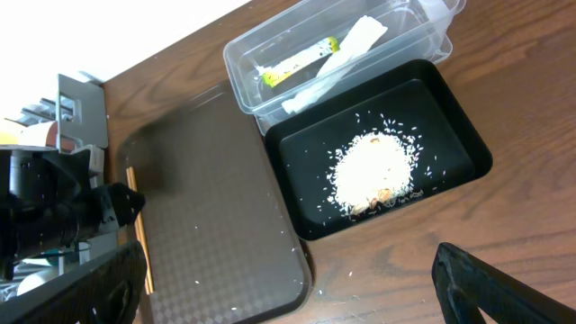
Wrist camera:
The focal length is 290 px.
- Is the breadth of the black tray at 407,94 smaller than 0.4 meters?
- yes
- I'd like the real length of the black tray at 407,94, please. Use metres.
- 0.280 meters
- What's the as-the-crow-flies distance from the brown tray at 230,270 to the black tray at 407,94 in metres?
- 0.388 meters
